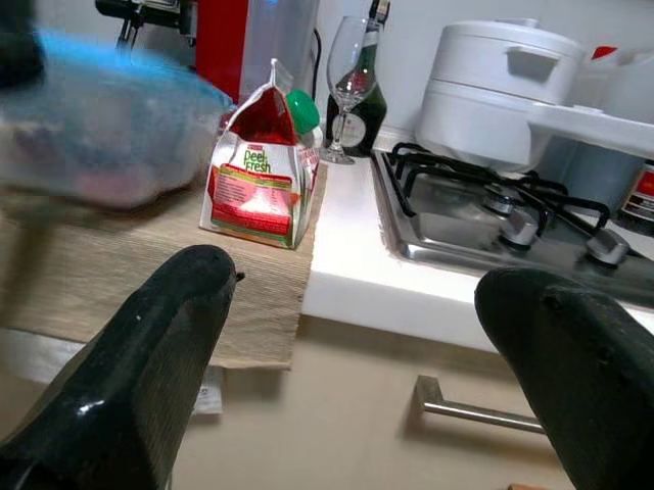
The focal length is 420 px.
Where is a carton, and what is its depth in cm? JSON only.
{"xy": [260, 174], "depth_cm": 25.7}
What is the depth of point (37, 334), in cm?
27.0
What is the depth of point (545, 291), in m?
0.078
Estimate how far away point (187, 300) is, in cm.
7.3
